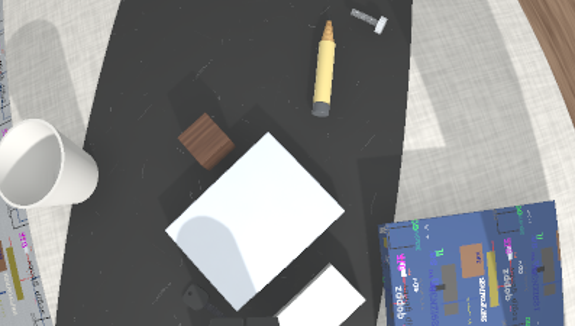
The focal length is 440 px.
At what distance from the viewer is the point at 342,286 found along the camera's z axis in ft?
1.25

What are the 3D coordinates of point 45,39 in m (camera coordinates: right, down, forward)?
(-0.304, -0.164, 0.483)

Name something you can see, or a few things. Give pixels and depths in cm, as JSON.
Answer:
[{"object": "marker", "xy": [325, 73], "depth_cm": 43.5}, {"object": "bolt", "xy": [371, 21], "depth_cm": 44.9}, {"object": "box", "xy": [254, 220], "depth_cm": 40.5}, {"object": "block", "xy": [206, 142], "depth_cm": 40.7}, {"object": "cup", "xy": [39, 165], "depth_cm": 42.0}]

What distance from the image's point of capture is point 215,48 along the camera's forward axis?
464mm

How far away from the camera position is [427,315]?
363 millimetres

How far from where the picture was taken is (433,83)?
1.470 ft

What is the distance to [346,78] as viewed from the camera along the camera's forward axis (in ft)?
1.48

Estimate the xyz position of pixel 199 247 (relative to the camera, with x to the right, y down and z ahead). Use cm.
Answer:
(-8.4, 8.0, 40.3)

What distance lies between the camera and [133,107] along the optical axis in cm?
45.6

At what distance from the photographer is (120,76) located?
1.523 ft

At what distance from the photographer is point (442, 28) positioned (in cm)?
45.9
